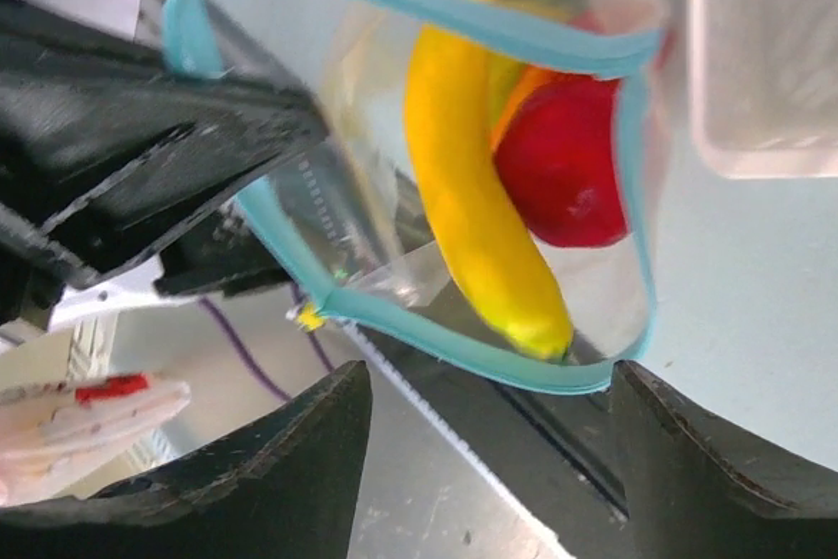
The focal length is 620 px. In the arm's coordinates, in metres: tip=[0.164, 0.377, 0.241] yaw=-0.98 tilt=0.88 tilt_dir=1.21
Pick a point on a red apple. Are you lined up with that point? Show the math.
Red apple: pixel (556, 143)
Where the gripper would land if it went straight down: (732, 264)
Gap right in the image ~ -0.032 m
Gap up in the image ~ 0.059 m
Image right, in the arm's axes = (cos(yaw), sin(yaw)) = (cos(-0.98), sin(-0.98)) = (0.557, -0.830)
Image up, in the arm's axes = (-sin(yaw), cos(yaw)) = (0.830, 0.557)
Move = gap right * image right + gap up * image up = -0.032 * (0.557, -0.830) + 0.059 * (0.830, 0.557) = (0.031, 0.059) m
Target = tip + move = (0.164, 0.377) + (0.031, 0.059) = (0.195, 0.436) m
Length of the move = sqrt(0.031**2 + 0.059**2) = 0.067 m
Lined up (within 0.02 m)? 0.067 >= 0.02, so no
